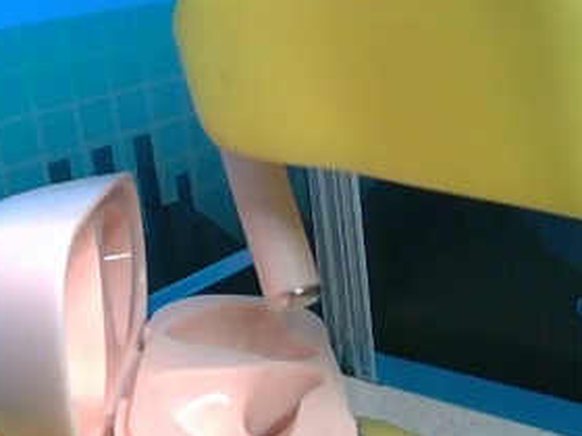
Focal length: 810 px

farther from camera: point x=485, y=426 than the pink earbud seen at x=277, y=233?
yes
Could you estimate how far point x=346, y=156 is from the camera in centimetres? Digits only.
6.6
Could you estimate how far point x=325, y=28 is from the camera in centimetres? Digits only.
6.2
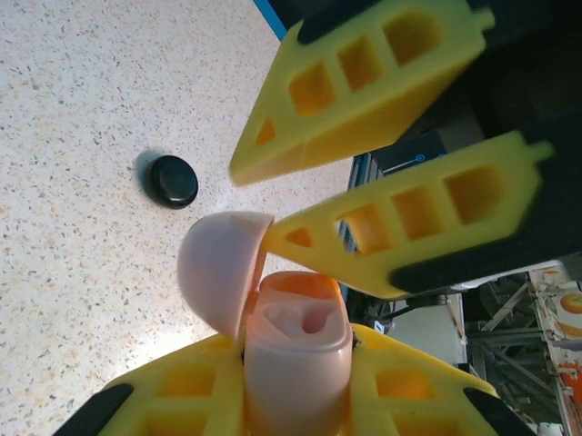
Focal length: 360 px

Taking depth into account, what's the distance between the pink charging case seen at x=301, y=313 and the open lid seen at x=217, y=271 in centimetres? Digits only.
2.0
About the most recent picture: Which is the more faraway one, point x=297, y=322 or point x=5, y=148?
point x=5, y=148
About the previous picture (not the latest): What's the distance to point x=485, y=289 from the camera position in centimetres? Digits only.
80.7
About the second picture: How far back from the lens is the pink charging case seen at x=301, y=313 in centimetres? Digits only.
7.1
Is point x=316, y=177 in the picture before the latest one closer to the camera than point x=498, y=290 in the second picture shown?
yes
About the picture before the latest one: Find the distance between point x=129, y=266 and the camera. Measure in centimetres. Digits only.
8.5
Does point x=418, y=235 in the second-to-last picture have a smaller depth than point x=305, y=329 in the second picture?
no
